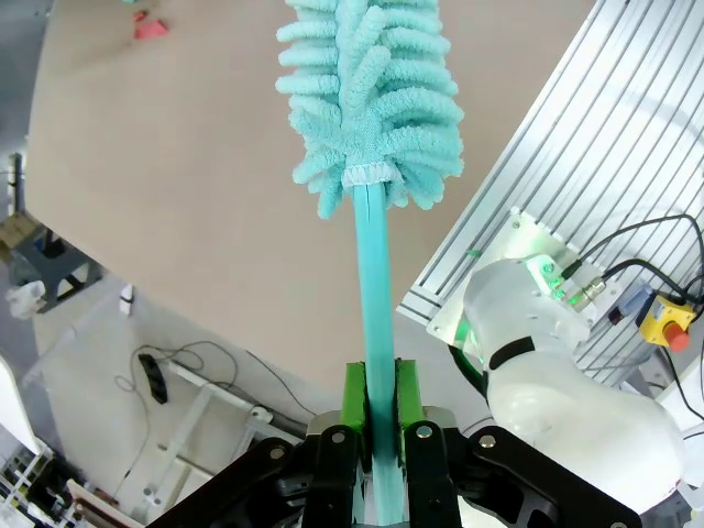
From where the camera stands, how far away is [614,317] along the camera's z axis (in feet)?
1.854

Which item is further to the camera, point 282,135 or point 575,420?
point 282,135

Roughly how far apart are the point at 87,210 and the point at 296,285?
0.327 metres

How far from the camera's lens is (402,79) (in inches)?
4.56

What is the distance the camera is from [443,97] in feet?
0.382

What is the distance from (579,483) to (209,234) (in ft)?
1.508

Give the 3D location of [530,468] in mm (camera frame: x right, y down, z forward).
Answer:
(44, 49, 85)

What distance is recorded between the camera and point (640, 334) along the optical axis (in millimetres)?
584

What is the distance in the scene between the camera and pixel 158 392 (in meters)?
1.995

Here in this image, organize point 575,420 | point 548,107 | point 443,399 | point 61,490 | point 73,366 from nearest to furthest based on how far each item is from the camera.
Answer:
point 575,420, point 548,107, point 443,399, point 73,366, point 61,490

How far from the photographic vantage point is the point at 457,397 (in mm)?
1669

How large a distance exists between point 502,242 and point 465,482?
1.629 ft

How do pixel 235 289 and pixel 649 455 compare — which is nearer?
pixel 649 455

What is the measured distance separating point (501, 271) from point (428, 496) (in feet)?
1.663

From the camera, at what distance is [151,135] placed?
410 millimetres

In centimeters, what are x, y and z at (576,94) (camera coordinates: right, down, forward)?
(29.5, -23.7, 44.3)

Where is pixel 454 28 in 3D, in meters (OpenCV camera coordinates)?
(0.091, -0.226, 0.316)

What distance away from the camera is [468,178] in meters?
0.385

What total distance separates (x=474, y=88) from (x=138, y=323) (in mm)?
1948

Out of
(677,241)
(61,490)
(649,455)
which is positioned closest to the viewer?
(649,455)

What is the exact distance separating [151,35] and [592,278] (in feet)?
2.199

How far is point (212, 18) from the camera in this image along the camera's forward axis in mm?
338

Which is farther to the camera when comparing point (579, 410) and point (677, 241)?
point (677, 241)
